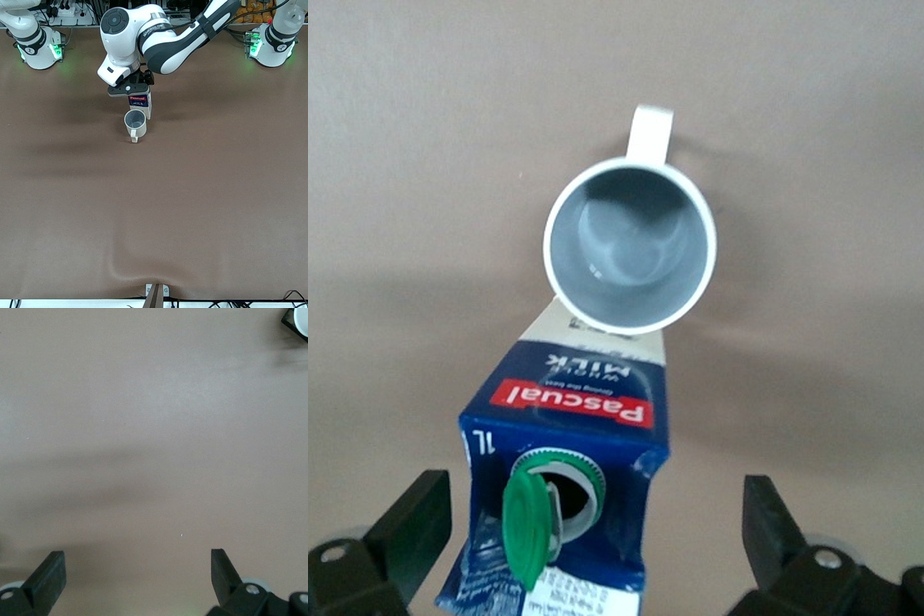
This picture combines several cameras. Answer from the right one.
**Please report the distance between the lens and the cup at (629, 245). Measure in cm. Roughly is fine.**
That's 33 cm.

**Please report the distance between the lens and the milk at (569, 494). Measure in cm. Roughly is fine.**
That's 15 cm.

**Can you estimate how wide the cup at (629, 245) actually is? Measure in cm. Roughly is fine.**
Best guess: 8 cm.

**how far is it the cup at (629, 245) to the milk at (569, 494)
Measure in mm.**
Just about 202 mm.

